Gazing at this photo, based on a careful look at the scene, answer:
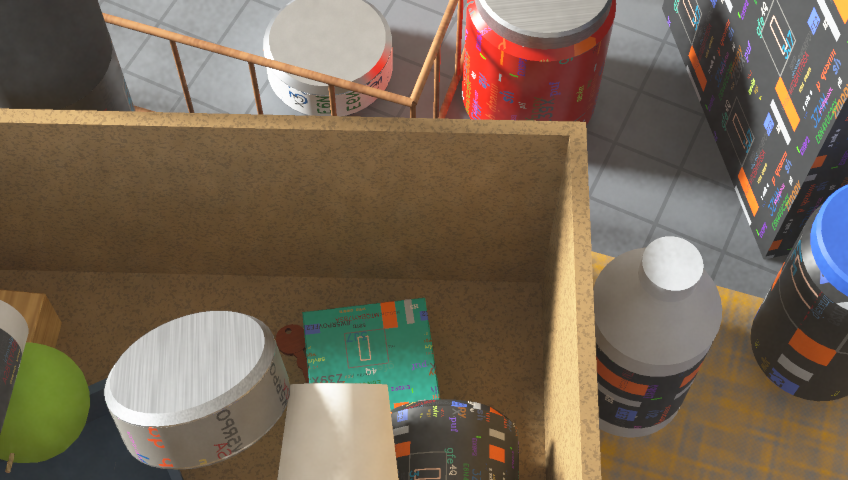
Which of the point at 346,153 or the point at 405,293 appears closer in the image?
the point at 346,153

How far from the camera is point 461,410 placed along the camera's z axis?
676mm

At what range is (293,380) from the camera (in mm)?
768

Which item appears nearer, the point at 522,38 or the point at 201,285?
the point at 522,38

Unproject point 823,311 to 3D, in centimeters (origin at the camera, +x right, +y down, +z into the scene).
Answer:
(20.9, 3.7, 67.5)

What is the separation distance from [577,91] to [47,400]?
1.191 ft

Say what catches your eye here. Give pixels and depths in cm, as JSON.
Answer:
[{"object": "bottle", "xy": [651, 334], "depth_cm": 65.2}]

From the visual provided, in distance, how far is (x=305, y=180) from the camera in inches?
27.47

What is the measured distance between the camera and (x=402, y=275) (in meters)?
0.80

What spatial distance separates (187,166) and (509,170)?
171mm

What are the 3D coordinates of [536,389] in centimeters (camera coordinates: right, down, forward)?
(6.7, 8.9, 76.6)

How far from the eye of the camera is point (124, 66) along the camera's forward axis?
88.1 centimetres

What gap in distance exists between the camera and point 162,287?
31.36 inches

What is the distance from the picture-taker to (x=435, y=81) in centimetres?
80.1

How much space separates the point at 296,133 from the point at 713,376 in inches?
11.74

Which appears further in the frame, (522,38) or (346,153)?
(522,38)

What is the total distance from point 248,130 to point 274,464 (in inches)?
8.05

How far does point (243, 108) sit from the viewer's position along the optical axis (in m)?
0.86
